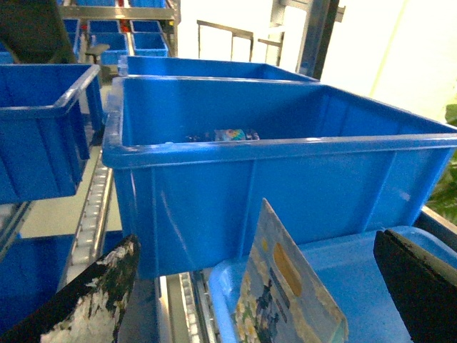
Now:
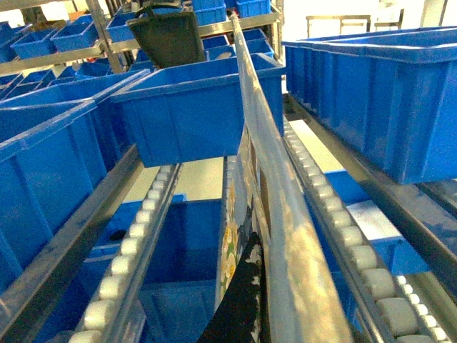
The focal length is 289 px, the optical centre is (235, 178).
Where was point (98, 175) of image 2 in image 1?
out of view
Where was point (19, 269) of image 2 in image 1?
out of view
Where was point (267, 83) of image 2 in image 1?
[47, 124]
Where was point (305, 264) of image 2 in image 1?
moved
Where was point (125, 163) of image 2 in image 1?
out of view
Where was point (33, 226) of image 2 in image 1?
out of view
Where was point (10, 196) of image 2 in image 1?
out of view
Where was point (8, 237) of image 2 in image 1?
out of view
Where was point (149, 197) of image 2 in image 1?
out of view
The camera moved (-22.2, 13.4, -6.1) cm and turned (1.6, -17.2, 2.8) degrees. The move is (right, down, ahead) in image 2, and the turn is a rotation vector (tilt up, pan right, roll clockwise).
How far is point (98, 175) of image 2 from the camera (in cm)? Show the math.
Same point in image 1: out of view, so can't triangulate
Estimated depth ≈ 59.4 cm
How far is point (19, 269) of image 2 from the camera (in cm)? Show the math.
Same point in image 1: out of view, so can't triangulate
Estimated depth ≈ 36.6 cm
